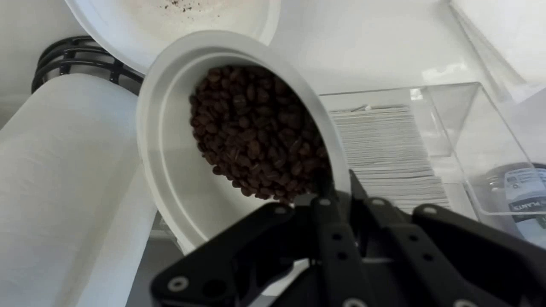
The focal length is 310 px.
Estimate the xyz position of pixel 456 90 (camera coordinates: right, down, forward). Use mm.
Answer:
(188, -68, 326)

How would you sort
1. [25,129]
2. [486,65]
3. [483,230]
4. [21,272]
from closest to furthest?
[483,230] → [21,272] → [25,129] → [486,65]

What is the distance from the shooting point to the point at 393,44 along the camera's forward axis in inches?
11.51

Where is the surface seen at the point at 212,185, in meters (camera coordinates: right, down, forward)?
(-0.046, 0.022, 0.227)

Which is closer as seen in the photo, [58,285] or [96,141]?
[58,285]

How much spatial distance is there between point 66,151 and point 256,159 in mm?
159

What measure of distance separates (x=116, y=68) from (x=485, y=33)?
331mm

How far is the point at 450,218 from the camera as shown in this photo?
0.12m

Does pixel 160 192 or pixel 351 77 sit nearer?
pixel 160 192

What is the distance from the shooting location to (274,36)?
0.975ft

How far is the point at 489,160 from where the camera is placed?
16.08 inches

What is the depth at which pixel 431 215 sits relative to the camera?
117mm

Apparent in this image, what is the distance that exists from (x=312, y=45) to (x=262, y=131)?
16.1 cm

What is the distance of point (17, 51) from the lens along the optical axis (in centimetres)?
31.6

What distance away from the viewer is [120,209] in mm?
236

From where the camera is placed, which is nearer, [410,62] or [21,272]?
[21,272]

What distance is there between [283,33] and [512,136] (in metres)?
0.30

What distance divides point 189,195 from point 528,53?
0.31m

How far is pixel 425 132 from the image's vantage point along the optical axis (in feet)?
1.22

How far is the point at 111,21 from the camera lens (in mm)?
247

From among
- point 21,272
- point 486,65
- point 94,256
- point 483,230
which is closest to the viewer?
point 483,230

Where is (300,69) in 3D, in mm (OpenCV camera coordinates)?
(26, -88, 321)

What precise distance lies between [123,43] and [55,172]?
0.364ft
